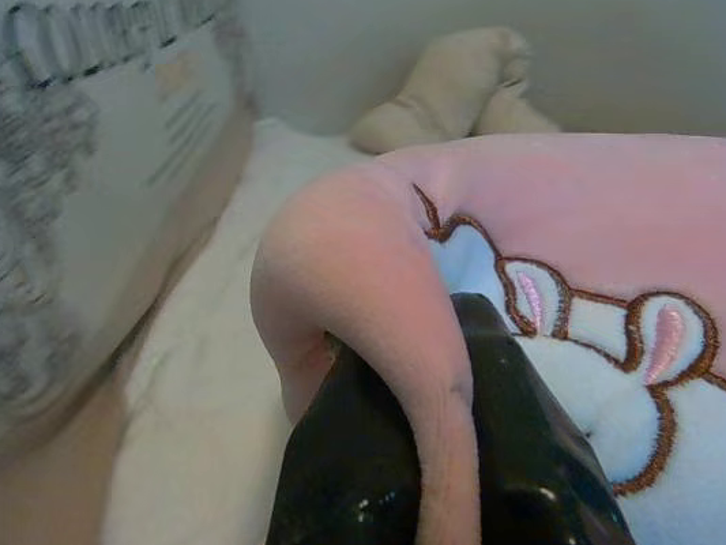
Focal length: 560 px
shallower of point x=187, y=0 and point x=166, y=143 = point x=166, y=143
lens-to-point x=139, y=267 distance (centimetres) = 57.6
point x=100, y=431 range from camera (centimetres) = 44.5
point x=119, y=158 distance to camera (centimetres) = 54.5
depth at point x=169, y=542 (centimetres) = 37.7
